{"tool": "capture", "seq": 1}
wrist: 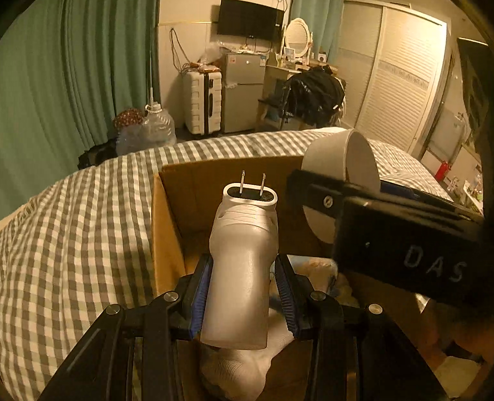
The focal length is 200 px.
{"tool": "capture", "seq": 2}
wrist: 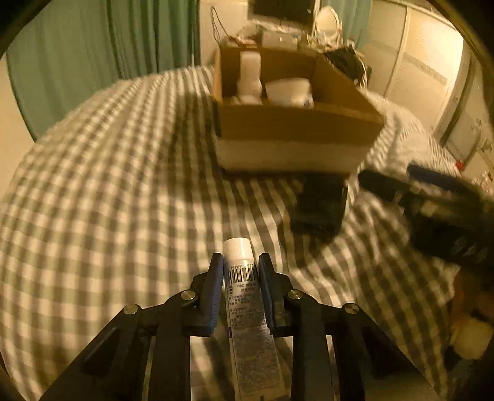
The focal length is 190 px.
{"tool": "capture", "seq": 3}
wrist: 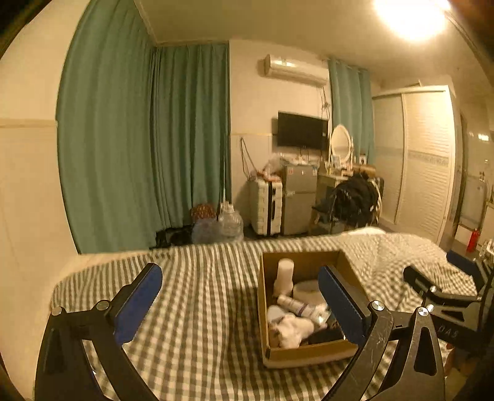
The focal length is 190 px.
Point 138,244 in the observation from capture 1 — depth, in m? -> 0.203
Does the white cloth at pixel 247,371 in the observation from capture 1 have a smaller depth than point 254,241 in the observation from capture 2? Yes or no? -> Yes
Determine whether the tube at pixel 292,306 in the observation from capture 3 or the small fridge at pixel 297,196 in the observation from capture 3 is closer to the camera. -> tube
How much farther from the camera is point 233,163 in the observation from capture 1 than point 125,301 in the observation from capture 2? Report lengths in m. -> 0.075
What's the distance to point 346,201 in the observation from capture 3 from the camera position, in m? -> 1.339
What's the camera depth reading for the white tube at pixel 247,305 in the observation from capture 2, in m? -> 0.101
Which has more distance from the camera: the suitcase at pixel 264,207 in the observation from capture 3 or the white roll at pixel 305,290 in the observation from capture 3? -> suitcase
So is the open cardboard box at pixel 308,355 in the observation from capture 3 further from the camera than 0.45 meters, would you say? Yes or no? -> No
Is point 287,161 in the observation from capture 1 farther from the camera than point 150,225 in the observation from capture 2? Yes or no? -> Yes
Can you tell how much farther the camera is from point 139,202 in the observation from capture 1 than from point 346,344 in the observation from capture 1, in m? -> 0.196
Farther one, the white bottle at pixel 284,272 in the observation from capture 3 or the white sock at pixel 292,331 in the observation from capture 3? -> white bottle
